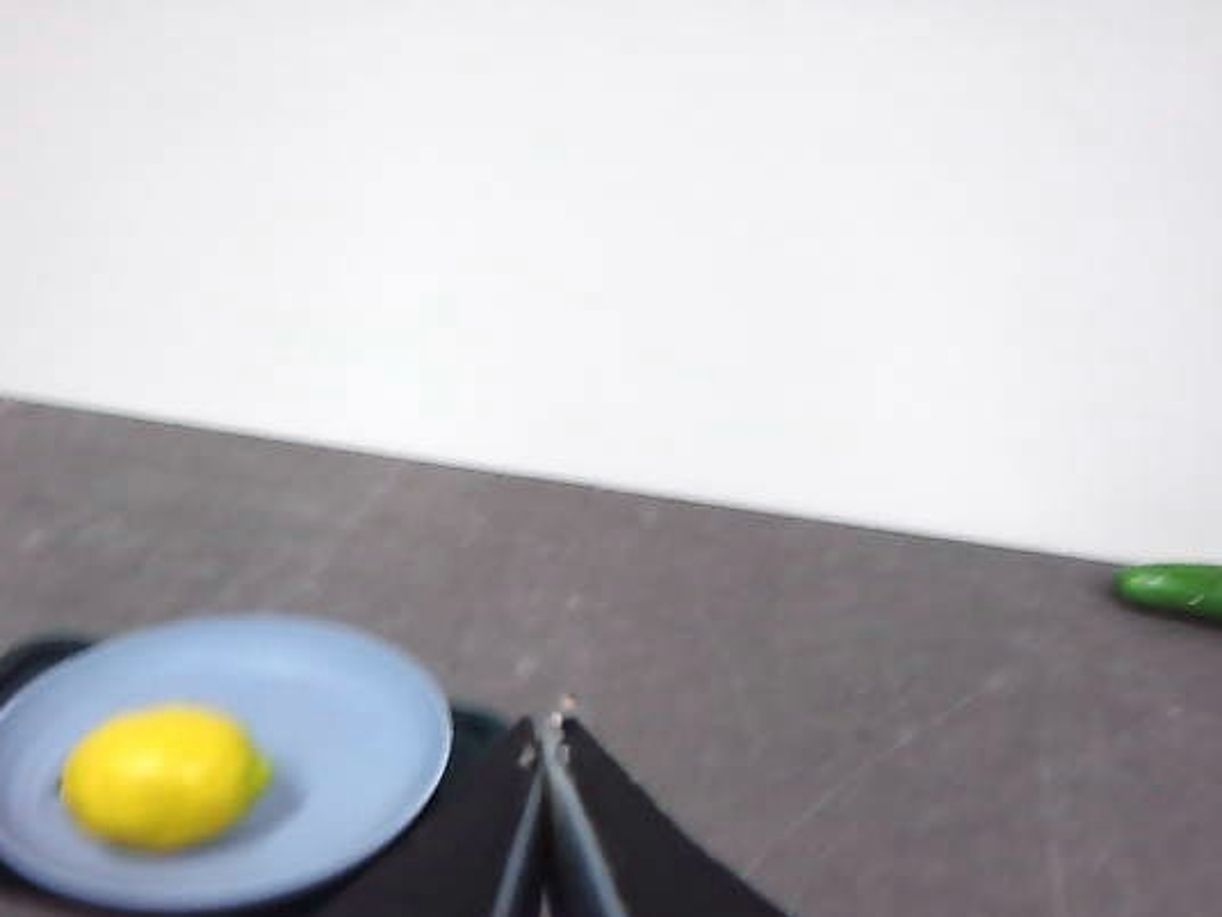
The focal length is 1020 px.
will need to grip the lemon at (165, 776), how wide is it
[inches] 2.2 inches
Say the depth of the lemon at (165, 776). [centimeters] 40.3 centimeters
